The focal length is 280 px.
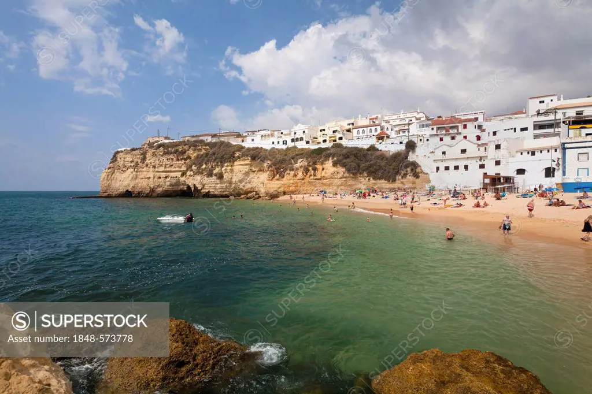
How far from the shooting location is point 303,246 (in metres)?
17.1

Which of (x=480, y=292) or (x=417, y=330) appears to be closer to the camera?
(x=417, y=330)

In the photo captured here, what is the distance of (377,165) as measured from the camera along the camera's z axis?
172ft

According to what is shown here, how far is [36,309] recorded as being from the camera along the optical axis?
8.47 metres

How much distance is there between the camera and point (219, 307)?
888cm

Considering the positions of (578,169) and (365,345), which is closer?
(365,345)

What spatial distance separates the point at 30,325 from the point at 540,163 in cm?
5013

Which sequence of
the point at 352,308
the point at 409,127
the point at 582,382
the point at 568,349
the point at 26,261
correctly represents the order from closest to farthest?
1. the point at 582,382
2. the point at 568,349
3. the point at 352,308
4. the point at 26,261
5. the point at 409,127

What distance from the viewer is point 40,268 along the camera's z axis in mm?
13188

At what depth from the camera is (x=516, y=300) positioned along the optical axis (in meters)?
8.54

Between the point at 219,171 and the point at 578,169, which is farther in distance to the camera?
the point at 219,171

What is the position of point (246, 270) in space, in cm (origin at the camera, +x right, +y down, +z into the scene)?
(-223, 332, 1266)

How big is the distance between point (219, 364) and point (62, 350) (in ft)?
11.4

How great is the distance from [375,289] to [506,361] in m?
5.03

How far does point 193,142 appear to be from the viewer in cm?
7038

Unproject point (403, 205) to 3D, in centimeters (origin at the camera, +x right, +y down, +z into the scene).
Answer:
(1340, 104, 3488)

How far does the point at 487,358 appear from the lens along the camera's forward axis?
16.0 feet

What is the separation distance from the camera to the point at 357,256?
46.6 ft

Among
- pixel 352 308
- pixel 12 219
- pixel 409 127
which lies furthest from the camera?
pixel 409 127

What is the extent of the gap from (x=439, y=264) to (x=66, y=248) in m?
21.3

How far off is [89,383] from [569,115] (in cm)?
6368

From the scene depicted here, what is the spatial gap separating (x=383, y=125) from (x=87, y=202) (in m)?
70.8

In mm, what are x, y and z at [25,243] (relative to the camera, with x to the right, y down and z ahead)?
(-18794, 3236, 19516)
